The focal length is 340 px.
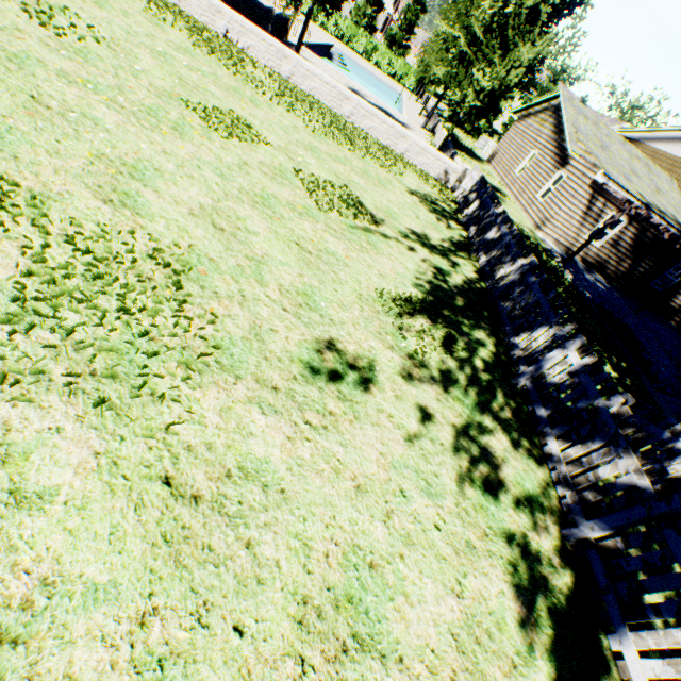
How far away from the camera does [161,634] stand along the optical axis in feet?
6.48

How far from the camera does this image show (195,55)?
9.24 metres

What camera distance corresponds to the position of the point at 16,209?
11.0ft

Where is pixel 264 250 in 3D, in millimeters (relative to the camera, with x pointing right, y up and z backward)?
(-1104, 1305, -4941)

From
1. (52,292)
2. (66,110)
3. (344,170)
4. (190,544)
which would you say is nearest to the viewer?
(190,544)

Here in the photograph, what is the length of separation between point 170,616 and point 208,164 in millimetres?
6077

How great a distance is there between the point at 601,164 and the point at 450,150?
283 inches

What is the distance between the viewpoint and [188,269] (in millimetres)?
3896

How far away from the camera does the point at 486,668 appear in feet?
8.91

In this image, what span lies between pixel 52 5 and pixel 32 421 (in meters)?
9.38

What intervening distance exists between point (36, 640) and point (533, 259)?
8350 millimetres

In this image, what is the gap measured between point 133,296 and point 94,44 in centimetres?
687

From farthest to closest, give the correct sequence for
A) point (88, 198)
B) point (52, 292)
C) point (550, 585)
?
1. point (88, 198)
2. point (550, 585)
3. point (52, 292)

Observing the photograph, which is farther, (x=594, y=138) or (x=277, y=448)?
(x=594, y=138)

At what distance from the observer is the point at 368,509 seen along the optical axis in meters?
3.11

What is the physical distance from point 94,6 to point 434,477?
12.3 m

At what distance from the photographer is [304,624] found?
7.66ft

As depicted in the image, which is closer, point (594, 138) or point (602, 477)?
point (602, 477)

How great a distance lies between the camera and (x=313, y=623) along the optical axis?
93.0 inches

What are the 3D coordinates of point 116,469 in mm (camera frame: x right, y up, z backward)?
(-1567, -905, -2383)

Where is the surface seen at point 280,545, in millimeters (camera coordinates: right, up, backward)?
(-454, -1547, -2572)

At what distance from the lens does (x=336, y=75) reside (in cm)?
1952

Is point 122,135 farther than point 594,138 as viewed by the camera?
No
